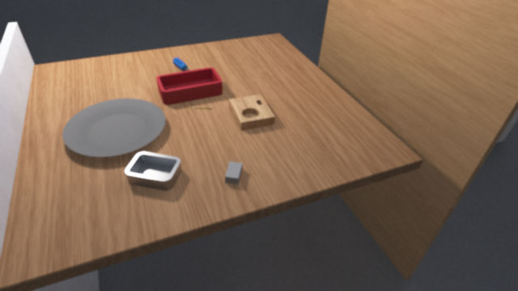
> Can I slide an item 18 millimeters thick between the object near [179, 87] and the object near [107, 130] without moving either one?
yes
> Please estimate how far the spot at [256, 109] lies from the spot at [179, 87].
247 millimeters
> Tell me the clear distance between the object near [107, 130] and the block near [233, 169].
183 millimeters
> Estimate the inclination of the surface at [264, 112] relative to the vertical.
90 degrees
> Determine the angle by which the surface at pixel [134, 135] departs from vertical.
88 degrees
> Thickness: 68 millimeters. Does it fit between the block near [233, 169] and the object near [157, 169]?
yes
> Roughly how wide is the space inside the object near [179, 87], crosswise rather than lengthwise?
76 millimeters
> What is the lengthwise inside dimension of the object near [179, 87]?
149 millimeters
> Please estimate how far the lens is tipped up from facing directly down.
50 degrees
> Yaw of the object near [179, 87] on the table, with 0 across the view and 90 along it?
23 degrees
